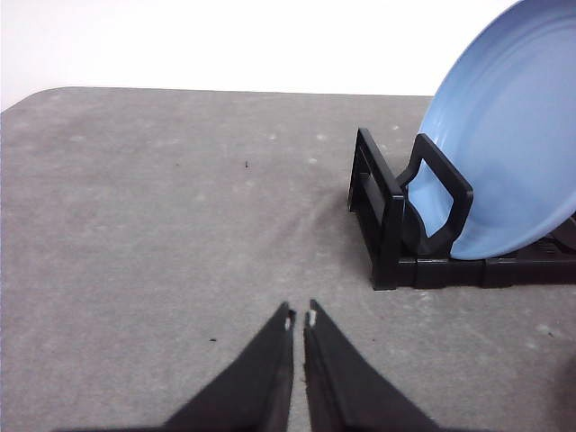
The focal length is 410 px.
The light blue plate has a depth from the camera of 323 millimetres.
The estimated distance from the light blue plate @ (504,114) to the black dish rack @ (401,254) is 139 millimetres.
